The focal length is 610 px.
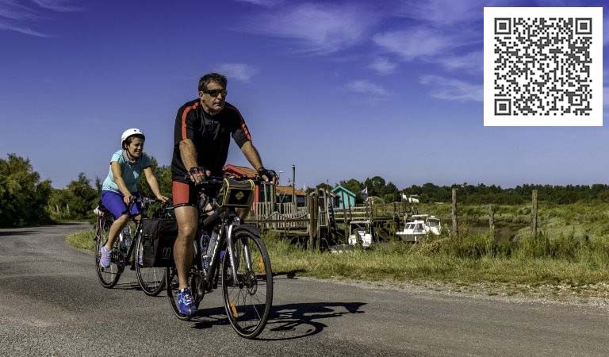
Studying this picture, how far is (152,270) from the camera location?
7367 mm

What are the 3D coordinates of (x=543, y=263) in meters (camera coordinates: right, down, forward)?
(3.74, 1.33, 9.48)

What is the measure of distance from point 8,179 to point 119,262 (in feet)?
136

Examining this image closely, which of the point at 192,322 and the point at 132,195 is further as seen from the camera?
the point at 132,195

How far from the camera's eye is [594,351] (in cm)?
428

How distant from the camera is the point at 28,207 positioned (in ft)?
150

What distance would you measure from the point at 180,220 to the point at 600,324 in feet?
12.2

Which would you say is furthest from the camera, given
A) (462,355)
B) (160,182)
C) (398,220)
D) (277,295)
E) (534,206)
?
(398,220)

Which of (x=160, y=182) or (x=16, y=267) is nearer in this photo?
(x=16, y=267)

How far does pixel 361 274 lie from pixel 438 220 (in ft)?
111

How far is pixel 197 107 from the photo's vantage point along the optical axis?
17.1 feet

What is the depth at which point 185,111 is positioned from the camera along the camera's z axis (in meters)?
5.14

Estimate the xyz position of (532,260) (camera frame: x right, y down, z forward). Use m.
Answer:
(3.89, 1.40, 10.34)

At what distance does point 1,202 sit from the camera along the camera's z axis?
41.7m

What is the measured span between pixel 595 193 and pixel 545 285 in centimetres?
7077

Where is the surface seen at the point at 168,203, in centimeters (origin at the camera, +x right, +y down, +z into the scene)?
(-157, 29, 701)

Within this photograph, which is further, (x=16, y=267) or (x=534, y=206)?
(x=534, y=206)

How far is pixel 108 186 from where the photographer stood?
773 centimetres

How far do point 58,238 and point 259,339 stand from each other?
1802 cm

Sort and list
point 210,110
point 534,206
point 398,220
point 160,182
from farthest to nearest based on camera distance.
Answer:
1. point 398,220
2. point 160,182
3. point 534,206
4. point 210,110

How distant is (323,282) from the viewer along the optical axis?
8.23 metres

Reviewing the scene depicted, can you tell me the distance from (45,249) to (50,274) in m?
6.62

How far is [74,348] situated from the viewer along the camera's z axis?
174 inches
